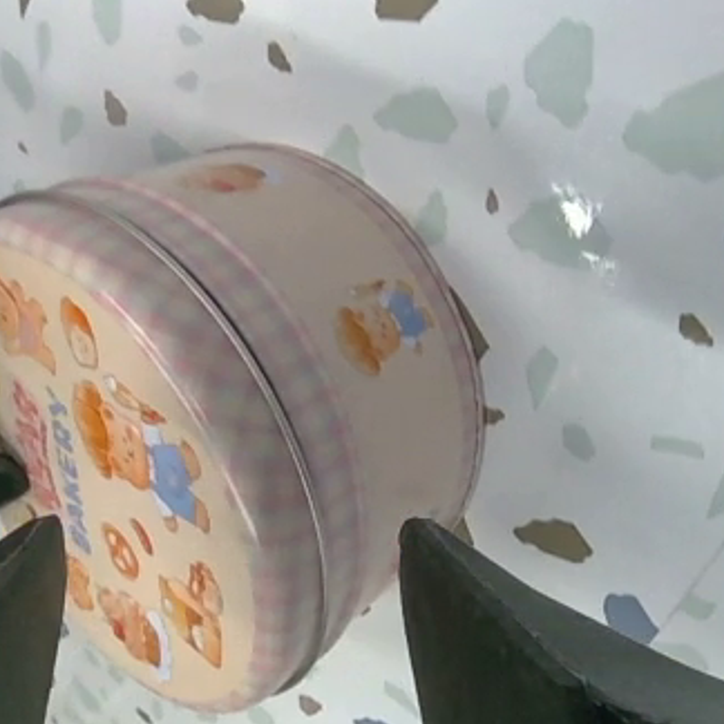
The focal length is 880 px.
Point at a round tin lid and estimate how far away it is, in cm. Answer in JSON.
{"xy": [94, 363], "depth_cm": 18.1}
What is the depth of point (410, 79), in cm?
19.6
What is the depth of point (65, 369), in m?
0.192
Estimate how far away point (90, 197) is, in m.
0.188
